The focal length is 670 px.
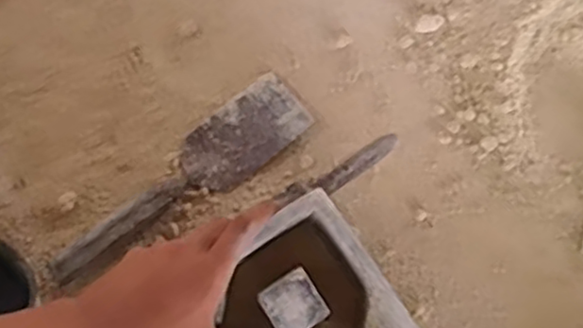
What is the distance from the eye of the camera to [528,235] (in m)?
0.64

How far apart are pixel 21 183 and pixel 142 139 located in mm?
121

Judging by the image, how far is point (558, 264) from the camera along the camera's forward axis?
25.05 inches

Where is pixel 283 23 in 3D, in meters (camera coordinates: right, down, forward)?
(-0.008, -0.142, 0.675)

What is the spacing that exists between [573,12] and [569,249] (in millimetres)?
230

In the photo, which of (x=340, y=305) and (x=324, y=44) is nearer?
(x=340, y=305)

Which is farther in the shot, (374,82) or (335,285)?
(374,82)

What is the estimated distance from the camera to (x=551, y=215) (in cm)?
64.5

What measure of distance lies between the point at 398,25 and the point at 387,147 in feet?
0.56

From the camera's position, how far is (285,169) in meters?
0.64

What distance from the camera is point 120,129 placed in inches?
25.34

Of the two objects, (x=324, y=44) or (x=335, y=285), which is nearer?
(x=335, y=285)

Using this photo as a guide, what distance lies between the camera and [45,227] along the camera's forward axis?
621mm

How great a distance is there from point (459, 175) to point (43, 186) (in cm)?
39.4

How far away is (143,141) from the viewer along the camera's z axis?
2.104 feet

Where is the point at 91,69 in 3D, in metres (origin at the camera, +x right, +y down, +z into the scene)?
(-0.198, -0.093, 0.651)

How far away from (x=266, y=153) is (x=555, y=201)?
27.4cm

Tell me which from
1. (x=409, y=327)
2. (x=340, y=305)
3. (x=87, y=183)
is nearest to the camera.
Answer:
(x=409, y=327)

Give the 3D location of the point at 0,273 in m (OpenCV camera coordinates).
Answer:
(-0.263, 0.099, 0.602)

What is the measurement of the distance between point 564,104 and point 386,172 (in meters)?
0.19

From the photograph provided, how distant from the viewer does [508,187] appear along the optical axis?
64.9 cm

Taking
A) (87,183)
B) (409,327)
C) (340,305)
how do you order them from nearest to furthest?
(409,327) < (340,305) < (87,183)

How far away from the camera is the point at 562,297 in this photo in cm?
63.2
